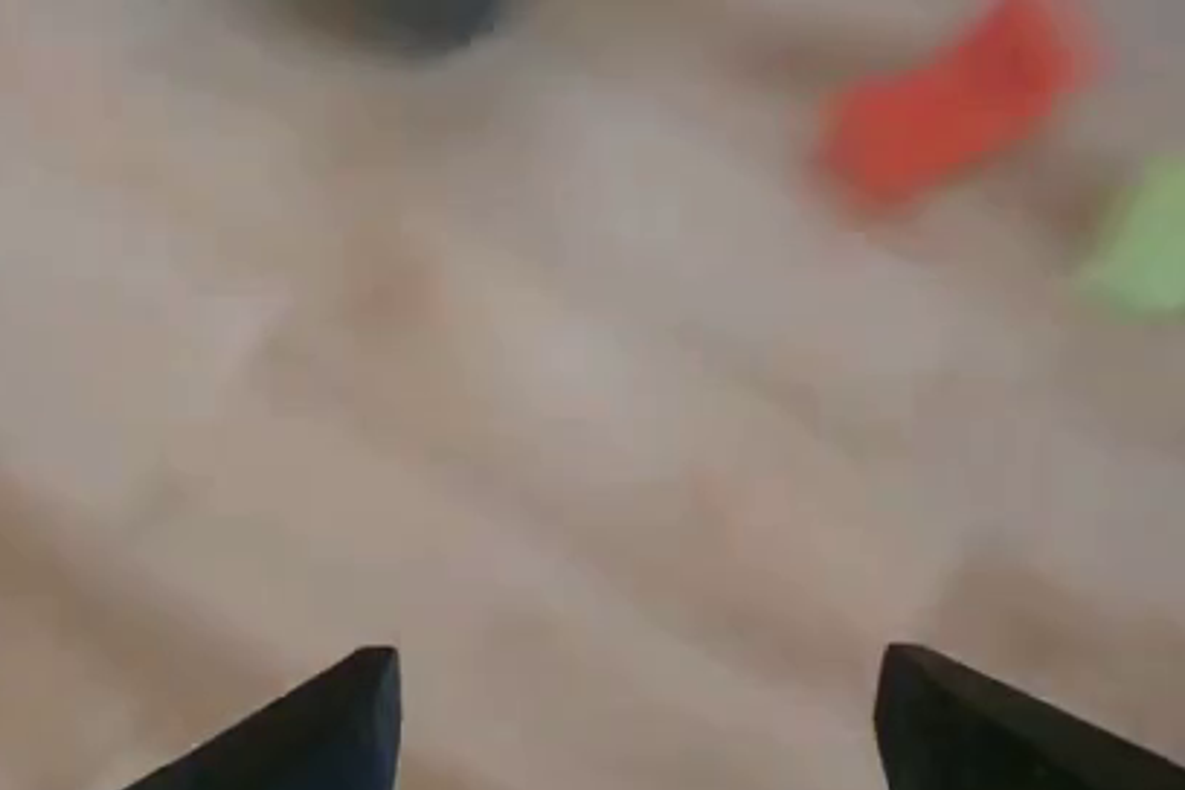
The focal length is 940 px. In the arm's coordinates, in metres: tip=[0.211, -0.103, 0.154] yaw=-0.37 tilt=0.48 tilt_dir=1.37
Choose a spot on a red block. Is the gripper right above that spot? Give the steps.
Red block: at (948, 106)
Where the gripper would land: (644, 657)
Error right in the picture ≈ 0.088 m
Error up in the picture ≈ 0.155 m
Picture right, in the arm's axes = (cos(yaw), sin(yaw)) = (cos(-0.37), sin(-0.37)) = (0.932, -0.362)
Picture up, in the arm's axes = (-sin(yaw), cos(yaw)) = (0.362, 0.932)
Move = error right × picture right + error up × picture up = 0.088 × (0.932, -0.362) + 0.155 × (0.362, 0.932) = (0.138, 0.113) m
New position = tip + move = (0.211, -0.103) + (0.138, 0.113) = (0.349, 0.010) m
Distance to move = √(0.138² + 0.113²) = 0.178 m
Lined up (within 0.02 m)? 0.178 ≥ 0.02, so no
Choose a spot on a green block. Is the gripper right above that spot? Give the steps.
Green block: at (1171, 236)
Where the gripper would land: (644, 657)
Error right in the picture ≈ 0.154 m
Error up in the picture ≈ 0.121 m
Picture right, in the arm's axes = (cos(yaw), sin(yaw)) = (cos(-0.37), sin(-0.37)) = (0.932, -0.362)
Picture up, in the arm's axes = (-sin(yaw), cos(yaw)) = (0.362, 0.932)
Move = error right × picture right + error up × picture up = 0.154 × (0.932, -0.362) + 0.121 × (0.362, 0.932) = (0.187, 0.057) m
New position = tip + move = (0.211, -0.103) + (0.187, 0.057) = (0.398, -0.046) m
Distance to move = √(0.187² + 0.057²) = 0.195 m
Lined up (within 0.02 m)? 0.195 ≥ 0.02, so no
